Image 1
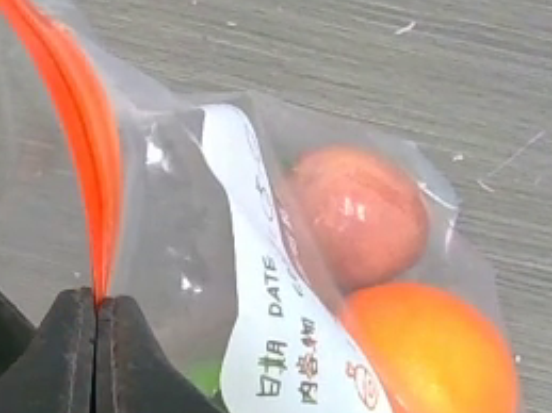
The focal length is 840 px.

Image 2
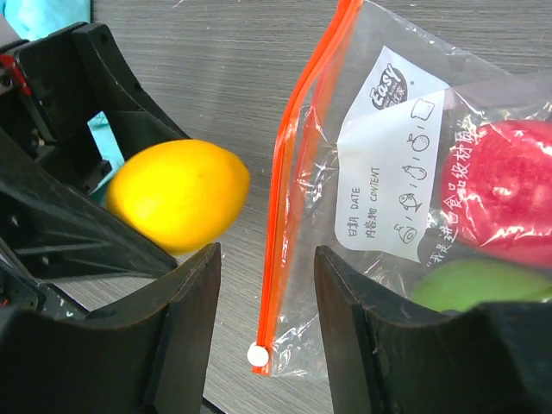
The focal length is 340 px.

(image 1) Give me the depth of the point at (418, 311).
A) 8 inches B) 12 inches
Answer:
B
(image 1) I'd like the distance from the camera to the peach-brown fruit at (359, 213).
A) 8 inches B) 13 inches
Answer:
B
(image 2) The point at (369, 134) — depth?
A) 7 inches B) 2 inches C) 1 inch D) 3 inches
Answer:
A
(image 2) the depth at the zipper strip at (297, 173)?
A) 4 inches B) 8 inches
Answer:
B
